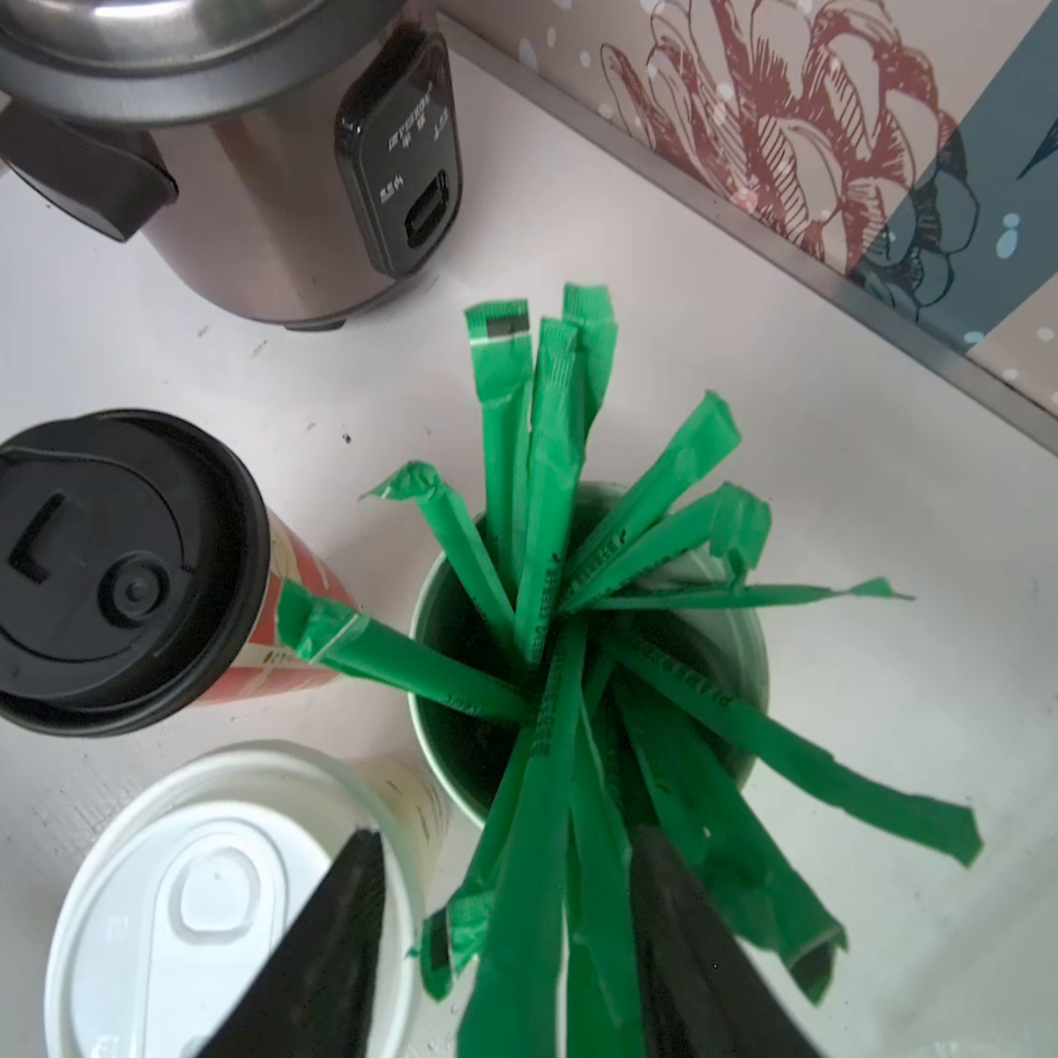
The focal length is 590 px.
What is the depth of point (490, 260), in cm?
39.0
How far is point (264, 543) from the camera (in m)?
0.173
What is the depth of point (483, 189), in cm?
40.5
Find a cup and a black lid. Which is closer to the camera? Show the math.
Cup: pixel (437, 626), depth ≈ 18.7 cm
Black lid: pixel (96, 563), depth ≈ 15.6 cm
Comparison: 15.6 < 18.7
Closer: black lid
